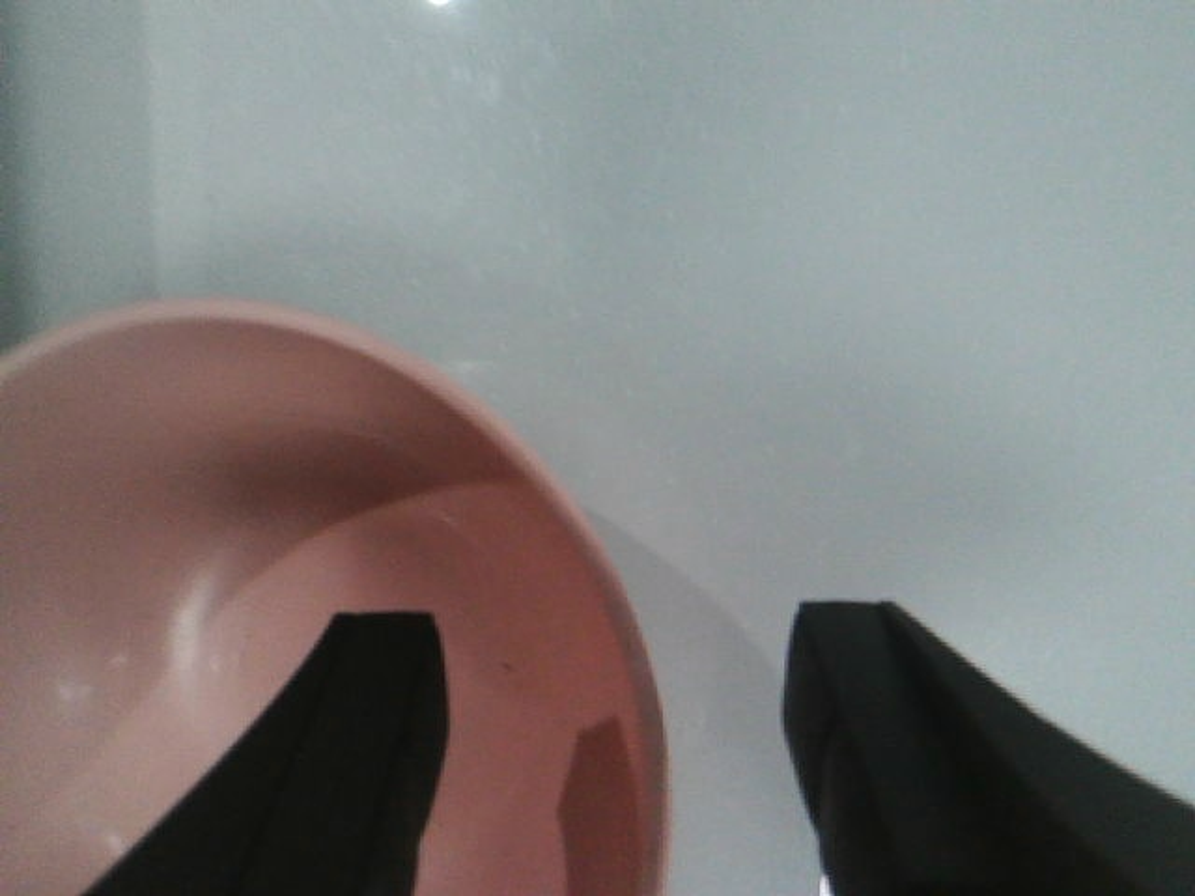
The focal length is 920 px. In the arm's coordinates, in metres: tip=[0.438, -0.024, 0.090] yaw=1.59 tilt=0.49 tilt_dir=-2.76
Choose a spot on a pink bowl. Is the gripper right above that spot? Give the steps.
Pink bowl: at (230, 475)
Spot straight below the gripper: (677, 616)
Error right in the picture: about -0.080 m
Error up in the picture: about 0.030 m
Picture right, in the arm's axes = (cos(yaw), sin(yaw)) = (cos(1.59), sin(1.59)) = (-0.019, 1.000)
Picture up, in the arm's axes = (-sin(yaw), cos(yaw)) = (-1.000, -0.019)
Move = error right * picture right + error up * picture up = -0.080 * (-0.019, 1.000) + 0.030 * (-1.000, -0.019) = (-0.028, -0.081) m
Target = tip + move = (0.438, -0.024) + (-0.028, -0.081) = (0.410, -0.105) m
Distance to move = sqrt((-0.028)^2 + (-0.081)^2) = 0.086 m
Lined up (within 0.02 m)? 0.086 >= 0.02, so no
